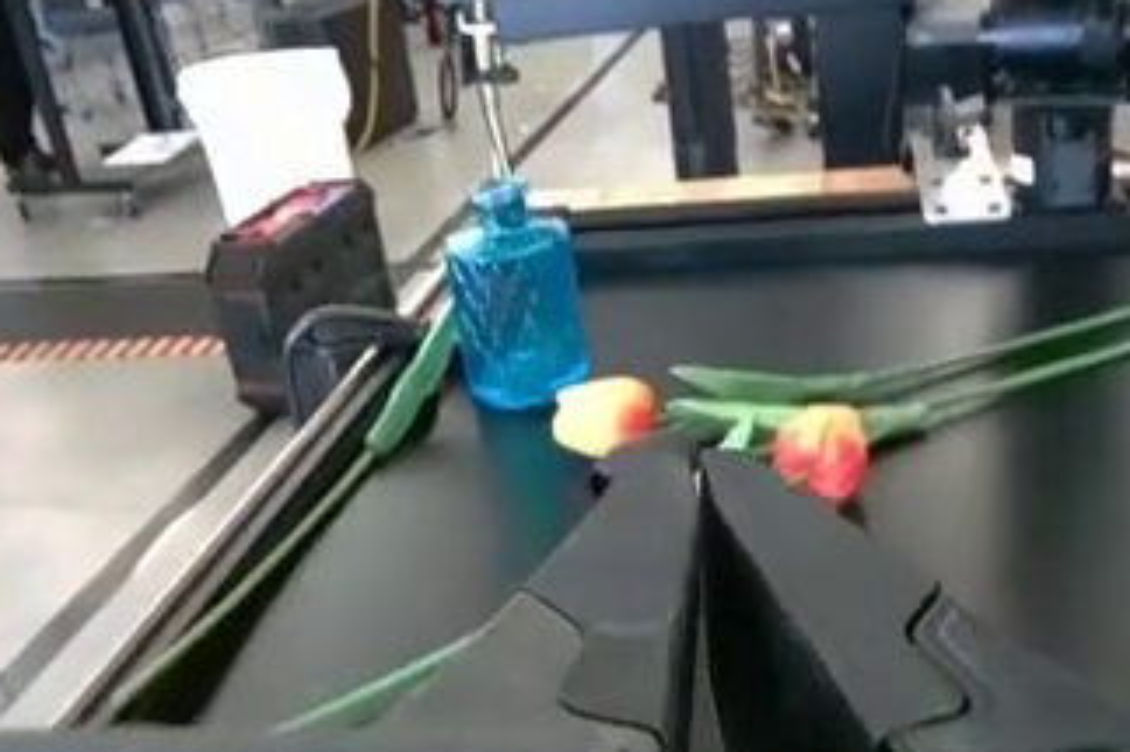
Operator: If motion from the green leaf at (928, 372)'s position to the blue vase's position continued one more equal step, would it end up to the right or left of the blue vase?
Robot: left
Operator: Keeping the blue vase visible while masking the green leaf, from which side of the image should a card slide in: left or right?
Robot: right
